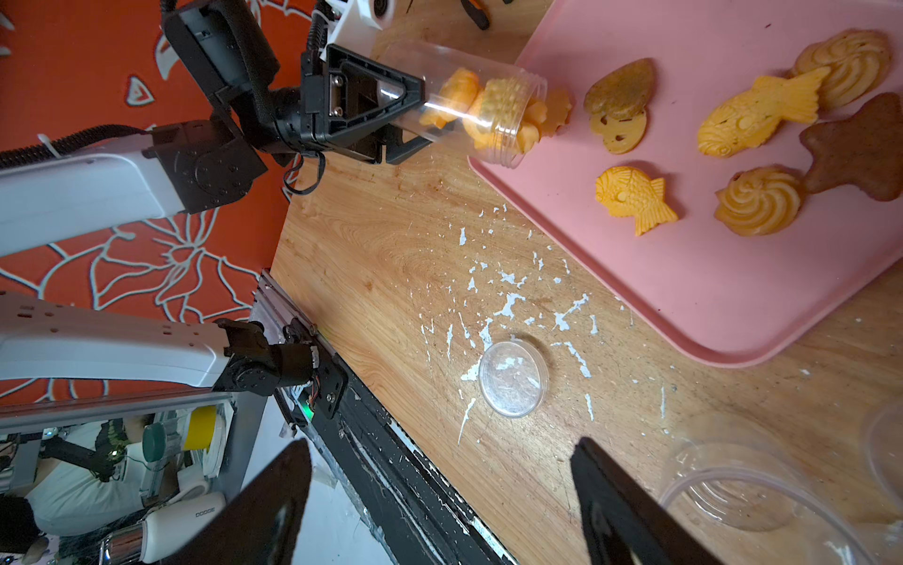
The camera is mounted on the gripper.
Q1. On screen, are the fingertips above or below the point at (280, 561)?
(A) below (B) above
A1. B

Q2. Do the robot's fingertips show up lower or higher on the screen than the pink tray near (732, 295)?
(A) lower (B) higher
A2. A

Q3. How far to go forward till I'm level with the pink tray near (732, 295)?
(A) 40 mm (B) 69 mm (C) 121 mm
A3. C

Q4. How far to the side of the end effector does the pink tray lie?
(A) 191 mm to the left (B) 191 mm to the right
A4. B

